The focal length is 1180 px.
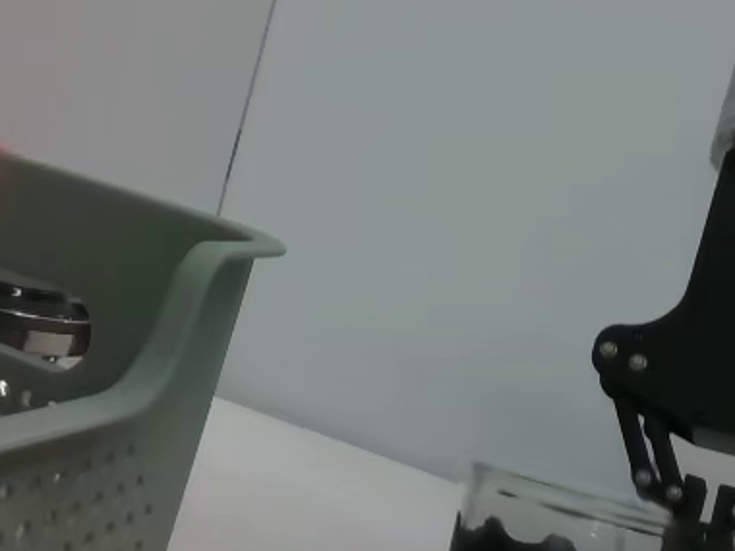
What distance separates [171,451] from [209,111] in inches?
24.69

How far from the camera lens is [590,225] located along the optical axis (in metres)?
0.845

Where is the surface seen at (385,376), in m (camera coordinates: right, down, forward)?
(0.014, 0.077, 0.898)

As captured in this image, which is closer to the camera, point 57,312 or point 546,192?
point 57,312

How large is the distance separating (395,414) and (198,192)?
232 millimetres

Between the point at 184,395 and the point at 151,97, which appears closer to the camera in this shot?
the point at 184,395

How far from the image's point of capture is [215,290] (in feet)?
0.951

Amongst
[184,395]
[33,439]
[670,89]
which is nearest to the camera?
[33,439]

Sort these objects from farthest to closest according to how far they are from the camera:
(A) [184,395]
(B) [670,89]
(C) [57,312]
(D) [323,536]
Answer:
(B) [670,89], (D) [323,536], (C) [57,312], (A) [184,395]

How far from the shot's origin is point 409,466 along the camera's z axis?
86.8 centimetres

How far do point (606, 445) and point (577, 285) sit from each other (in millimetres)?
117

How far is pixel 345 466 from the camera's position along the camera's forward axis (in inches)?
32.44

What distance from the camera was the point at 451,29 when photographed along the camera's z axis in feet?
2.874

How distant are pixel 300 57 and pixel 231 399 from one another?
0.905 feet

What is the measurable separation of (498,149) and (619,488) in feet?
0.856

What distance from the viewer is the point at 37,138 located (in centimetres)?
75.5

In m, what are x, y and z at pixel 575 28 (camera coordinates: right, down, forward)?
(0.150, -0.180, 0.846)

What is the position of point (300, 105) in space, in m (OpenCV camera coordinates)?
(-0.052, -0.133, 0.917)

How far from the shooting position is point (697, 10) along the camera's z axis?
81.8 cm

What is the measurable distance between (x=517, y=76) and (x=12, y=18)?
355 mm

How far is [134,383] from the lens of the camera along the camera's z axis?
27.1 cm

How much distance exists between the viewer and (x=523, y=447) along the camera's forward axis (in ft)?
2.835

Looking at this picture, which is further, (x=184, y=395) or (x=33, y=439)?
(x=184, y=395)
